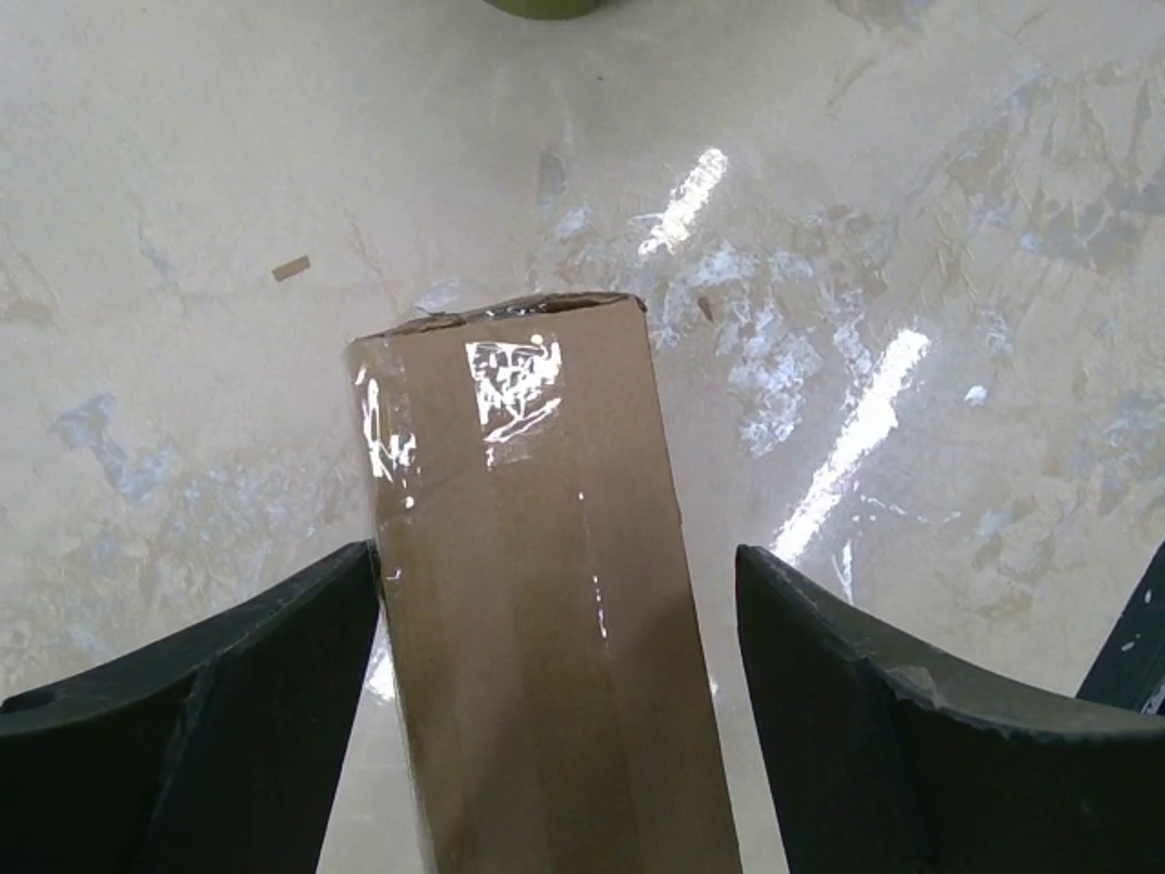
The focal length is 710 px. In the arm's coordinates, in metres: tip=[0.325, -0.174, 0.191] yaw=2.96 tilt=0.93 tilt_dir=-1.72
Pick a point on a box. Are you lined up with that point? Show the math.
Box: pixel (556, 700)
Where the gripper would land if lowered vertically: (555, 559)
Gap right in the image ≈ 0.002 m
Gap up in the image ≈ -0.025 m
Image right, in the arm's axes = (cos(yaw), sin(yaw)) = (cos(2.96), sin(2.96)) = (-0.984, 0.181)
Image up, in the arm's axes = (-sin(yaw), cos(yaw)) = (-0.181, -0.984)
Move = gap right * image right + gap up * image up = 0.002 * (-0.984, 0.181) + (-0.025) * (-0.181, -0.984) = (0.003, 0.025) m
New position = tip + move = (0.325, -0.174) + (0.003, 0.025) = (0.328, -0.149) m
Distance to move = sqrt(0.003^2 + 0.025^2) = 0.025 m
Lined up (within 0.02 m)? 0.025 >= 0.02, so no
